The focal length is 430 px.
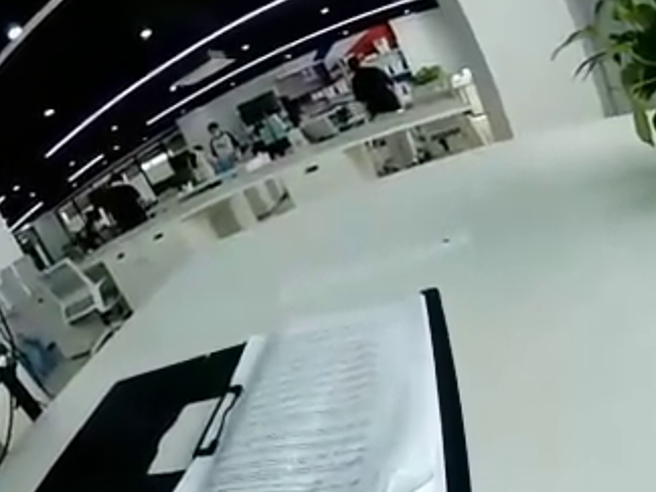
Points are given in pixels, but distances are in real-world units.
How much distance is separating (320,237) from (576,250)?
0.508 metres

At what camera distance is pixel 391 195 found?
0.939m

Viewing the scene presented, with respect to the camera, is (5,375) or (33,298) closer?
(5,375)

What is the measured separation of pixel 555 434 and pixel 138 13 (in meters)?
4.597

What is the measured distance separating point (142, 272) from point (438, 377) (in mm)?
2774

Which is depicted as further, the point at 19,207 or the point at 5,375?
the point at 19,207

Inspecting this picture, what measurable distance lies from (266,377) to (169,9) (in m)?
4.608

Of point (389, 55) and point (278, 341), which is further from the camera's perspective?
point (389, 55)

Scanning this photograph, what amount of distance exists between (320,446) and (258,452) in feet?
0.182

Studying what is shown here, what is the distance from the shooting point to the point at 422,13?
597.5cm

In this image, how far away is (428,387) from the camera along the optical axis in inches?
12.10

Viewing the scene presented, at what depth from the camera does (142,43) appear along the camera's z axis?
4124mm

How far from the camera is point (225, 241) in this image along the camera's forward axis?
3.974 ft

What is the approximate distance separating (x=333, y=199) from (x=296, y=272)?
0.472 m

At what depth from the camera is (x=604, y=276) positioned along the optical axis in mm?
362

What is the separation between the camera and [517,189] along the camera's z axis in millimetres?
685

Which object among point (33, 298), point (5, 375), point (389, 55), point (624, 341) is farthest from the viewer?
point (389, 55)

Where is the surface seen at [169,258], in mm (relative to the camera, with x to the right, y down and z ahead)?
(-1035, 56, 2675)

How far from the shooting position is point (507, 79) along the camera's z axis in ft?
8.094

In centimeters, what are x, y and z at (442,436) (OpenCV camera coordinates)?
(8.3, 12.6, 26.6)

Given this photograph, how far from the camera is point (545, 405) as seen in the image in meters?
0.254

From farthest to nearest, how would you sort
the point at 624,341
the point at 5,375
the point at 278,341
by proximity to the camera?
the point at 5,375 > the point at 278,341 > the point at 624,341

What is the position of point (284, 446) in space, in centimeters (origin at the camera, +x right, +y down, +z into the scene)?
(-3.1, 15.2, 29.9)
